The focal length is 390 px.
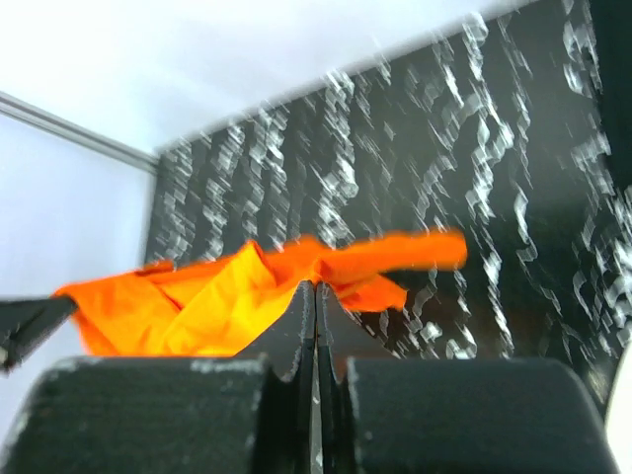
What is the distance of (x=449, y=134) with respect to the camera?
494 mm

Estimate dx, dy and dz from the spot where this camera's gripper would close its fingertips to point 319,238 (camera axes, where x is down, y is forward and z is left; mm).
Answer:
(-24, 426, -1)

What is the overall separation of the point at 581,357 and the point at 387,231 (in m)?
0.25

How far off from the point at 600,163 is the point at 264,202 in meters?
0.47

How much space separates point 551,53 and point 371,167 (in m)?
0.25

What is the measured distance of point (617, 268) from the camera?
368 mm

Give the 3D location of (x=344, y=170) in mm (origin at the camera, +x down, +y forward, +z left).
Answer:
(-106, 578, -36)

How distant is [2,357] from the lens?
0.36m

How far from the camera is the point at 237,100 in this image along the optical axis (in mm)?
719

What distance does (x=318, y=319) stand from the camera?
0.356ft

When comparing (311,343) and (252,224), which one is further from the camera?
(252,224)

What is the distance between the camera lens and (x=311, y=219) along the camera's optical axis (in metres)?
0.59

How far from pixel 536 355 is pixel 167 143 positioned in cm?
81.7

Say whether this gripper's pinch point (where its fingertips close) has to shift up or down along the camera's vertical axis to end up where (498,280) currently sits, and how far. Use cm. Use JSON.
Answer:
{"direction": "down", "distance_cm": 2.4}

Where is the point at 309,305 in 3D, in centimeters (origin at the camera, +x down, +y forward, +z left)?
(2.0, 11.8, 0.3)

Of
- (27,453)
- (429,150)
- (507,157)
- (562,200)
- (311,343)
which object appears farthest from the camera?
(429,150)

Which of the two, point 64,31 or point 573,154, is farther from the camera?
point 64,31

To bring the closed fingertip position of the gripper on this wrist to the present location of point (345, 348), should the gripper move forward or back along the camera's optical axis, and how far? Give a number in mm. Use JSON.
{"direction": "back", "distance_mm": 64}

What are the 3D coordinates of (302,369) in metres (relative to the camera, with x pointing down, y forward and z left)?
(0.024, 0.073, 0.003)

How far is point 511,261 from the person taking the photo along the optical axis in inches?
16.61

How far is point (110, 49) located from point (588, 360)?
74.0 centimetres

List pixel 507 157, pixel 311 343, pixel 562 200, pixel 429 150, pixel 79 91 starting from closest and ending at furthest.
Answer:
pixel 311 343
pixel 562 200
pixel 507 157
pixel 429 150
pixel 79 91

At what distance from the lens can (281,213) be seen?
0.63 meters

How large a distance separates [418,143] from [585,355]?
30.8 centimetres

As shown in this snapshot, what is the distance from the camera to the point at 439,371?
34 millimetres

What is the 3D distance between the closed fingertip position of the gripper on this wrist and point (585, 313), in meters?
0.35

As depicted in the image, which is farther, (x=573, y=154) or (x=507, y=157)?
(x=507, y=157)
